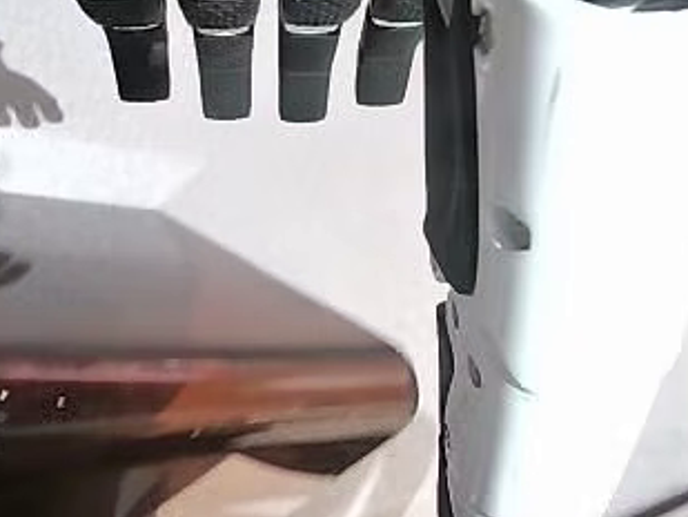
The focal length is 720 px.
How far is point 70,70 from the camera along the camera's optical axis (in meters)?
0.617

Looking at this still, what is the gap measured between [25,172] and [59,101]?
7.0 cm

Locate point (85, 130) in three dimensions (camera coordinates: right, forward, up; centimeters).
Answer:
(-23.7, 63.5, 11.6)

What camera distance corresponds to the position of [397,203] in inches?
35.42

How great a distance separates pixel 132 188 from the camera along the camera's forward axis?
2.210 feet

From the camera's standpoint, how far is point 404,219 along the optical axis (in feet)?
2.981

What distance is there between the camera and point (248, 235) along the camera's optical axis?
0.766m

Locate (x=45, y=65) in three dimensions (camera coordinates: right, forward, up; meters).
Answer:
(-0.264, 0.602, 0.169)

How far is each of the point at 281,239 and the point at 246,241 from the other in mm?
47

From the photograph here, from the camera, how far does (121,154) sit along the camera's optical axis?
0.662 metres

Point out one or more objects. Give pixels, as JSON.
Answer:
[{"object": "box", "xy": [123, 333]}]

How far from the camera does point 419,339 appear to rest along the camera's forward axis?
0.954 metres

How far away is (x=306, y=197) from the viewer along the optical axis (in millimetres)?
810
